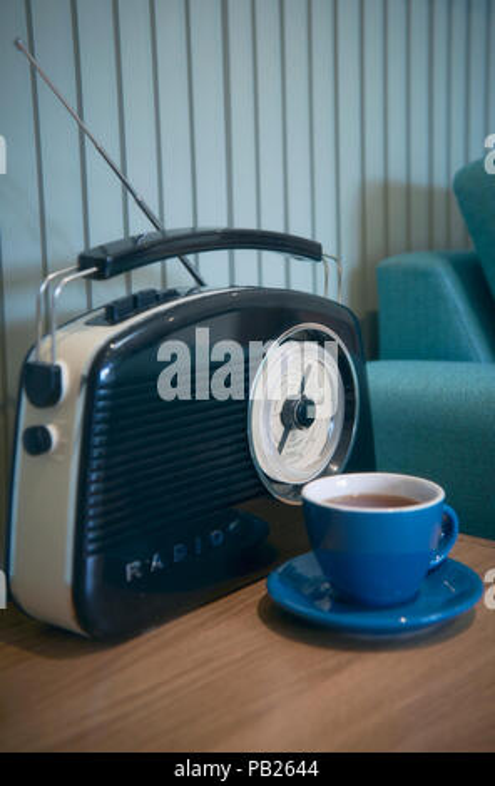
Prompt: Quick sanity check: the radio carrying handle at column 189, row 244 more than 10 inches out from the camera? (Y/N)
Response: Y

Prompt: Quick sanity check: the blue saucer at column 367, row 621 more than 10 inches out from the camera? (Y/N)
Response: Y

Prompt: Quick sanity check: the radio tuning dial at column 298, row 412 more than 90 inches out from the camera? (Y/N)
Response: N

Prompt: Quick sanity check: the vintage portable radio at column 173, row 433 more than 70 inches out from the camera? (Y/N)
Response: N

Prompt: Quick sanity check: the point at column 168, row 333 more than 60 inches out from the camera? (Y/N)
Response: N

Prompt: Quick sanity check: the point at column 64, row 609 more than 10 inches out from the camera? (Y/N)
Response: Y

